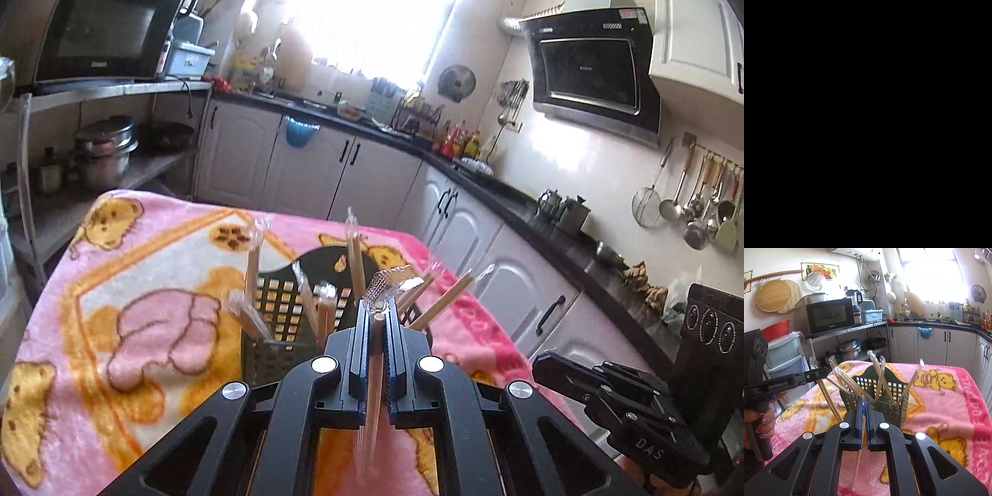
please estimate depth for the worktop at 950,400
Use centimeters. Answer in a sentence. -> The camera is 33.5 cm from the worktop at 950,400.
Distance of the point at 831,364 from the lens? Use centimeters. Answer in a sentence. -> That's 27.0 cm.
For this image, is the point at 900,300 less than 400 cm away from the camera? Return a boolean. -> true
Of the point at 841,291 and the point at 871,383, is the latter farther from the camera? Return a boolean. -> false
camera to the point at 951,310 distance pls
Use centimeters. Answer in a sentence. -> The point at 951,310 sits about 129.5 cm away.
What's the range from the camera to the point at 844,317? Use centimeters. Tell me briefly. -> Maybe 88.7 cm.
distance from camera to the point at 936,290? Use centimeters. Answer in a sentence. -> I'd estimate 136.3 cm.
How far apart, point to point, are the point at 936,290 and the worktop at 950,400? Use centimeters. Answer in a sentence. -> My estimate is 199.6 cm.
